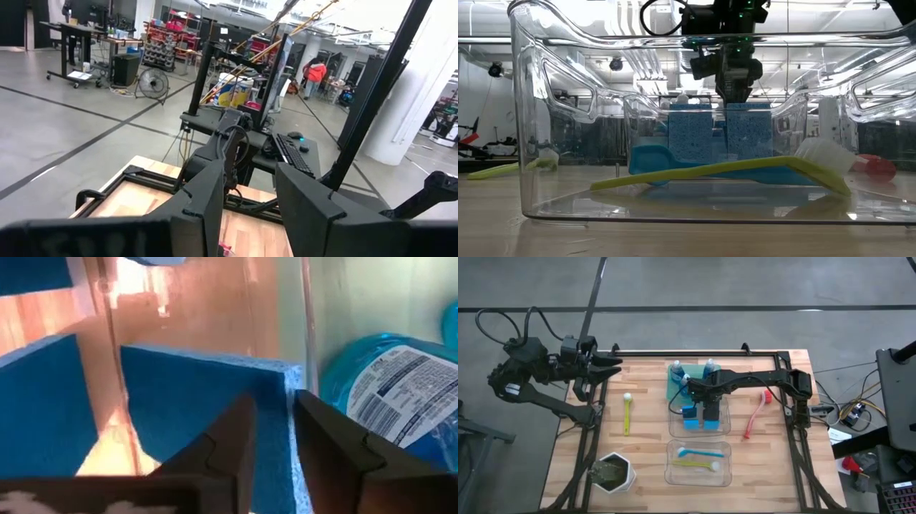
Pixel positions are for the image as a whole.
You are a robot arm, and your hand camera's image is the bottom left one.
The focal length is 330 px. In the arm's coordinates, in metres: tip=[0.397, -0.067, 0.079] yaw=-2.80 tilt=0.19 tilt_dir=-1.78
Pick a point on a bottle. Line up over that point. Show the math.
Bottle: pixel (414, 415)
Going straight down, the gripper lands at: (281, 407)
Error right in the picture ≈ 0.056 m
Error up in the picture ≈ -0.009 m
Picture right, in the arm's axes = (cos(yaw), sin(yaw)) = (cos(-2.80), sin(-2.80)) = (-0.942, -0.335)
Picture up, in the arm's axes = (-sin(yaw), cos(yaw)) = (0.335, -0.942)
Move = error right · picture right + error up · picture up = 0.056 · (-0.942, -0.335) + (-0.009) · (0.335, -0.942) = (-0.056, -0.010) m
New position = tip + move = (0.397, -0.067) + (-0.056, -0.010) = (0.341, -0.077) m
Distance to move = √((-0.056)² + (-0.010)²) = 0.057 m
Lined up before the move (within 0.02 m)? 0.057 ≥ 0.02, so no
